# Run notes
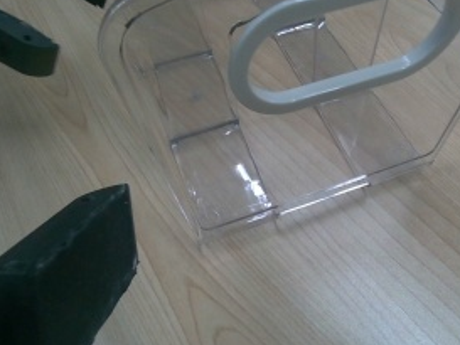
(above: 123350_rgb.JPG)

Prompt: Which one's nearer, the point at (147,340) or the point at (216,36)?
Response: The point at (147,340)

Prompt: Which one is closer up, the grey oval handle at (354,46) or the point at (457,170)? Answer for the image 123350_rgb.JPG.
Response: The point at (457,170)

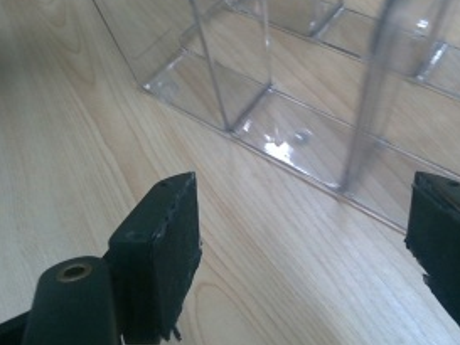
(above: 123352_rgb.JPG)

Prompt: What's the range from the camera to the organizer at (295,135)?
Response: ~224 mm

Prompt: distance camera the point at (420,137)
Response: ~209 mm

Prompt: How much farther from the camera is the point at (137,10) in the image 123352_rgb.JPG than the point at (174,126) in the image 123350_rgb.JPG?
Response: 54 mm

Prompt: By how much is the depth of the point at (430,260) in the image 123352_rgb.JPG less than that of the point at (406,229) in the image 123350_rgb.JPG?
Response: 107 mm

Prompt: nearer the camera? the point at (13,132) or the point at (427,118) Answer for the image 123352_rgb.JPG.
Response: The point at (427,118)

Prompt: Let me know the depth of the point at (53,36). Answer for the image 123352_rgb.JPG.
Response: ~312 mm

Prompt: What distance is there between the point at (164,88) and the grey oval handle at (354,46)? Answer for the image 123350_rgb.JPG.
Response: ~150 mm

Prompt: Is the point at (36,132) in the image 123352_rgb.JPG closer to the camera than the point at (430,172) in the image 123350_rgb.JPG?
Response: No

